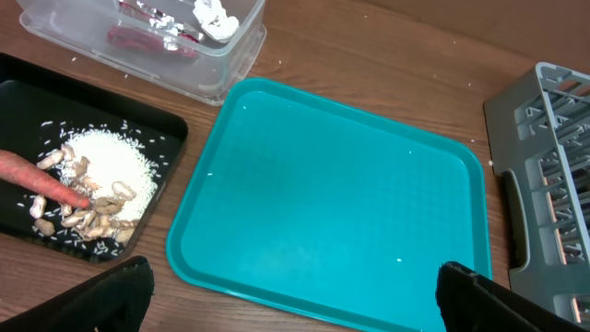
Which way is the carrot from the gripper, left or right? Left.
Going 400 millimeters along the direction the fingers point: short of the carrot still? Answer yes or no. No.
